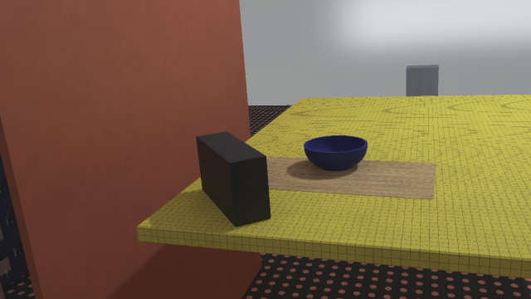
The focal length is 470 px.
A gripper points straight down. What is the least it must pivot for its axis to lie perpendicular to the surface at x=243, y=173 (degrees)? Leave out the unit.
90
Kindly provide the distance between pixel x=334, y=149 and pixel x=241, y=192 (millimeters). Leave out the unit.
377
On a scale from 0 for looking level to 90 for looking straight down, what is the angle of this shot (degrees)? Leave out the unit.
16
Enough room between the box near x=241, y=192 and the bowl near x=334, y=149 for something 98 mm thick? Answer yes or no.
Yes
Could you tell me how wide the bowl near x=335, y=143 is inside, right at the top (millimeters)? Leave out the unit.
126
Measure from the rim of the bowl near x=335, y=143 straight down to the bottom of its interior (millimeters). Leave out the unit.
42
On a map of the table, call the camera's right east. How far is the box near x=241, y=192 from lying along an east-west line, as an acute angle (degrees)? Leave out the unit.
67
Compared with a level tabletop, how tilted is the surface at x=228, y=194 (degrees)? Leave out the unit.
90
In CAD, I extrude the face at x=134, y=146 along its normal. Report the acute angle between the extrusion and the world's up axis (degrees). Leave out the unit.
90
